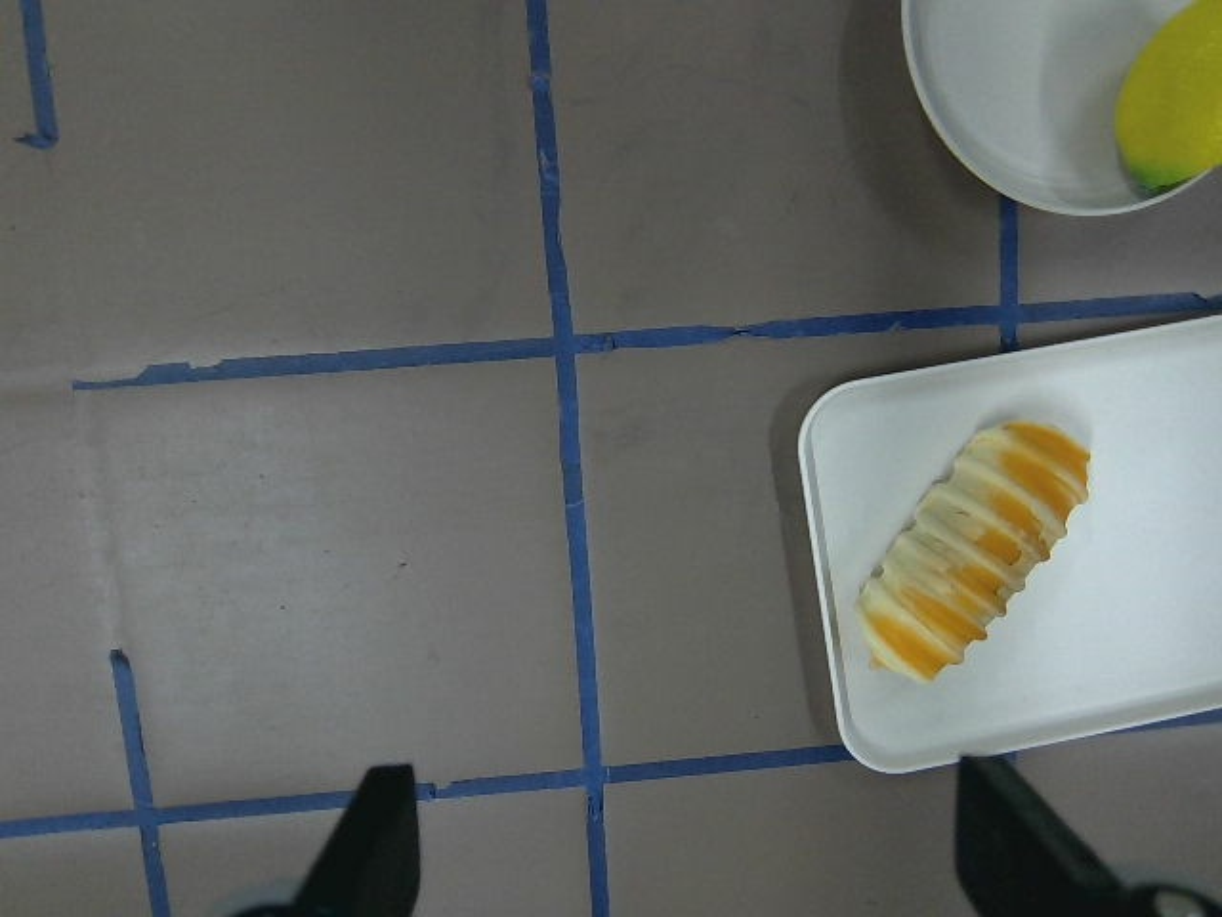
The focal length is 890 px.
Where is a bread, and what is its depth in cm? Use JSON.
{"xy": [986, 524], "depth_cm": 44.1}
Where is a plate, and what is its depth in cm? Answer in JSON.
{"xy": [1110, 639], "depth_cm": 49.7}
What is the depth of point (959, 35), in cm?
44.0
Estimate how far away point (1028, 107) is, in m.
0.448
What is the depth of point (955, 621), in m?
0.444
